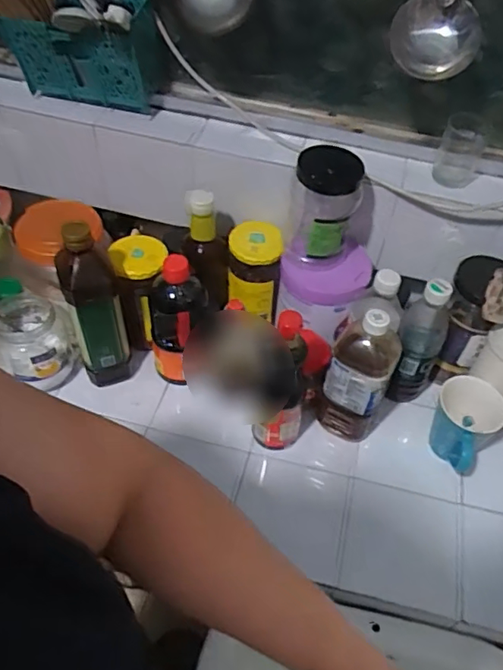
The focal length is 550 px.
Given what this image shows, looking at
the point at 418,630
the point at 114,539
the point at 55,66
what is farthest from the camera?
the point at 55,66

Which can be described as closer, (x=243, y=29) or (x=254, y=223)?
(x=243, y=29)

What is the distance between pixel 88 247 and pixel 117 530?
412 mm

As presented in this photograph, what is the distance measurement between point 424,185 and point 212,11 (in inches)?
13.94

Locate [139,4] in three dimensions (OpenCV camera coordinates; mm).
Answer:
(-145, -432, 723)

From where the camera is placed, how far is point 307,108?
80.3 cm

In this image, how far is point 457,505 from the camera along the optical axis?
2.421 feet

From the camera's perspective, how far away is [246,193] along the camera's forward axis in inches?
31.56

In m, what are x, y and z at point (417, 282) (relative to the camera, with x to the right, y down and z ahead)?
(0.258, -0.081, 0.840)

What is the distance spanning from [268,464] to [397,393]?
222mm

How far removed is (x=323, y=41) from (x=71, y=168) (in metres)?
0.42

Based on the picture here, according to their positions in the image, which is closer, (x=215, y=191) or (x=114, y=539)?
(x=114, y=539)

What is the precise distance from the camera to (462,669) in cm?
65.1

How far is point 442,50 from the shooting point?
595mm

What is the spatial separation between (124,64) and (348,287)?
41.4cm

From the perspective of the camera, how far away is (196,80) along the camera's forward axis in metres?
0.80

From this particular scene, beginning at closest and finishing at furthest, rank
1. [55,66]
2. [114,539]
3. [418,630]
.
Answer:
[114,539] < [418,630] < [55,66]

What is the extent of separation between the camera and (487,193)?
765mm

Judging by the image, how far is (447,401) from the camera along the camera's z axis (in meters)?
0.73

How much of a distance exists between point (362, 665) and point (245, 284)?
1.872 feet

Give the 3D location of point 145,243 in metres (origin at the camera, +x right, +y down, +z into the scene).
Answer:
(-0.152, -0.131, 0.796)

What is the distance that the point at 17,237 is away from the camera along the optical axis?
78.6 cm

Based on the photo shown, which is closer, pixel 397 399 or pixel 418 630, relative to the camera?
pixel 418 630
